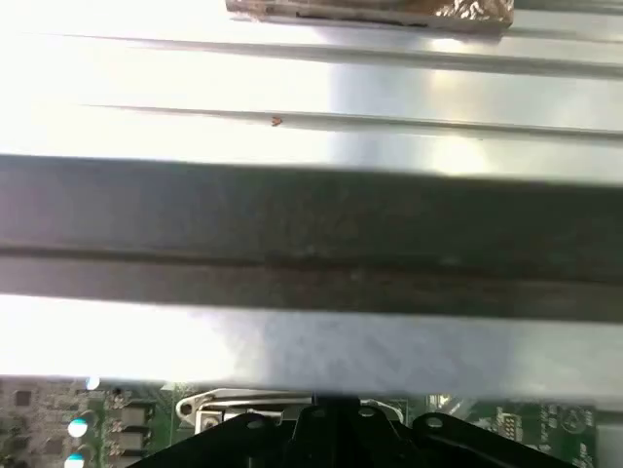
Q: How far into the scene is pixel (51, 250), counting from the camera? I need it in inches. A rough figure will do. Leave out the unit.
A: 7
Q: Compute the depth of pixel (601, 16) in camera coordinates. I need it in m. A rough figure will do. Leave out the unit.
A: 0.22
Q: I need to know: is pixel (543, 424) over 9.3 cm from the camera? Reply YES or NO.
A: YES
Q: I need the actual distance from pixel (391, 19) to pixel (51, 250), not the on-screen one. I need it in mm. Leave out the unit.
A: 215
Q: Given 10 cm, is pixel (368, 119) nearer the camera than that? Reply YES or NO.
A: NO
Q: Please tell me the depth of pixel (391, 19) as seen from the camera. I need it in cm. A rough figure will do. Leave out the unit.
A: 21
